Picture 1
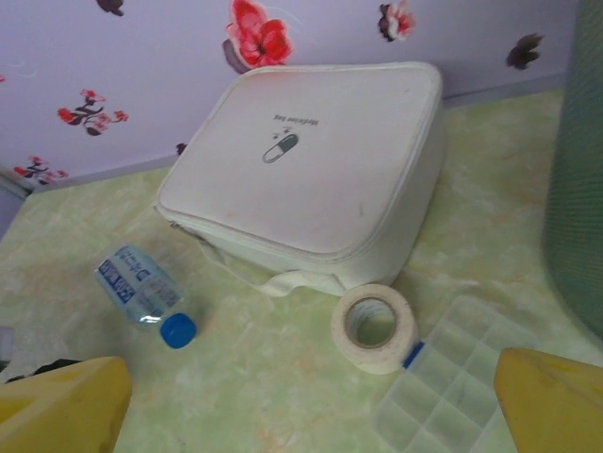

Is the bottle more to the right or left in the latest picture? left
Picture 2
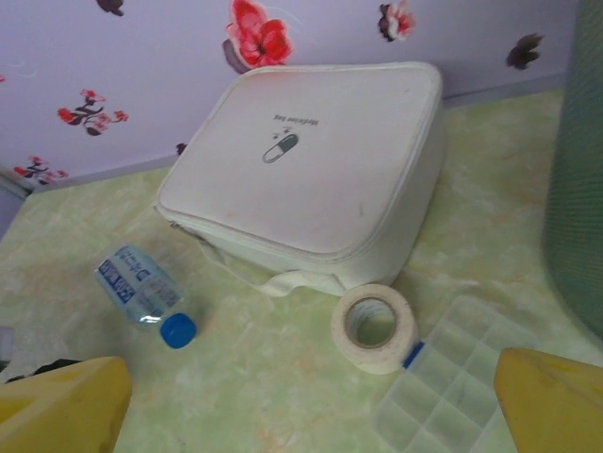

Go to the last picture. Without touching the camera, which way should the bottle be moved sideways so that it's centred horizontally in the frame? right
